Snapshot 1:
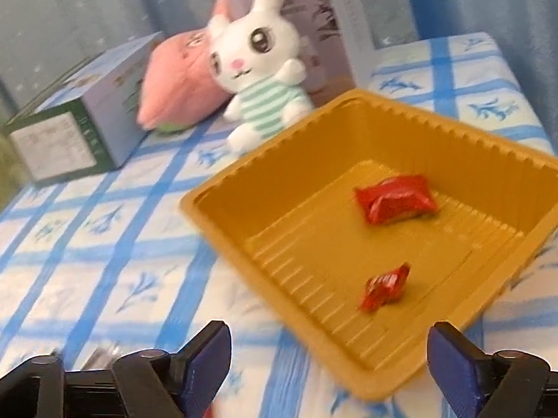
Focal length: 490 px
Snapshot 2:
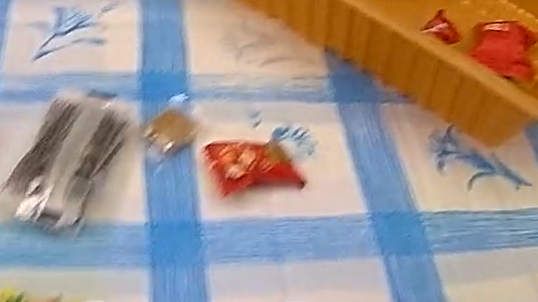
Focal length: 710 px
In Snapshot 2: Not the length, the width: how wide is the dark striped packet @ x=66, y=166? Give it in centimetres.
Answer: about 4.1 centimetres
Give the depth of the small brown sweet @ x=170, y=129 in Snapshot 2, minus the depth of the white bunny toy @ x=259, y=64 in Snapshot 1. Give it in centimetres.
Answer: -14.8 centimetres
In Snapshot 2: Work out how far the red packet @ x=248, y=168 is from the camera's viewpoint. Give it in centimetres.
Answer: about 35.9 centimetres
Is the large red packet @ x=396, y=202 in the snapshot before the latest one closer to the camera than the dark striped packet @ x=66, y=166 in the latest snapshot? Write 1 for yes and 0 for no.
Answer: 0
